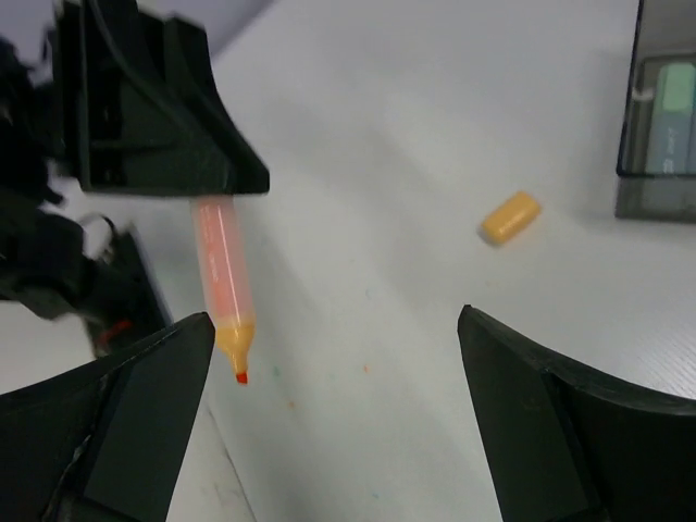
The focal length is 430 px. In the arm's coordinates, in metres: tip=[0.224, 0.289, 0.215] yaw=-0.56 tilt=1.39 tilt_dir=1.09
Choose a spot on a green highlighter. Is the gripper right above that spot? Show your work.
Green highlighter: at (672, 109)
Spot straight below the gripper: (458, 408)
Offset right in the image ≈ 0.182 m
Offset up in the image ≈ 0.182 m
Image right, in the arm's axes = (cos(yaw), sin(yaw)) = (cos(-0.56), sin(-0.56)) = (0.847, -0.531)
Image up, in the arm's axes = (-sin(yaw), cos(yaw)) = (0.531, 0.847)
Move = offset right * image right + offset up * image up = 0.182 * (0.847, -0.531) + 0.182 * (0.531, 0.847) = (0.251, 0.058) m
Goal = tip + move = (0.224, 0.289) + (0.251, 0.058) = (0.475, 0.347) m
Distance to move = sqrt(0.251^2 + 0.058^2) = 0.258 m
Lined up (within 0.02 m)? 0.258 >= 0.02, so no
